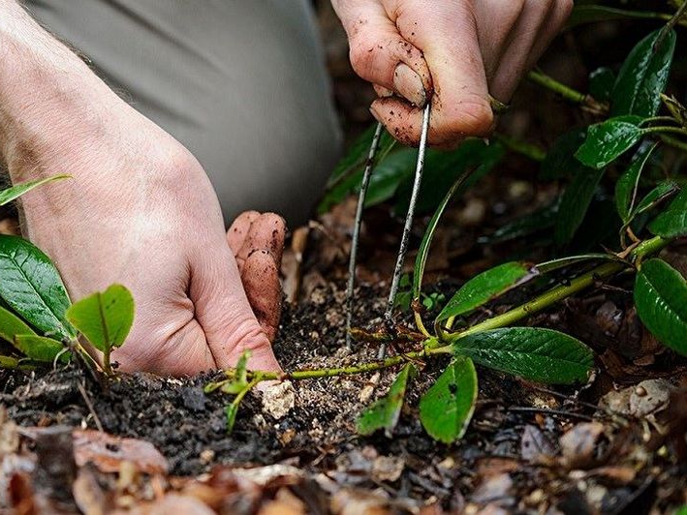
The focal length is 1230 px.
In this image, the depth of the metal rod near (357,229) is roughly sixty-eight centimetres.
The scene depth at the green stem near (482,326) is sixty-two centimetres.
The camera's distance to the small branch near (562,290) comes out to sixty-four centimetres.
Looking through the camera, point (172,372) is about sixty-three centimetres away.
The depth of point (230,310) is sixty-five centimetres.
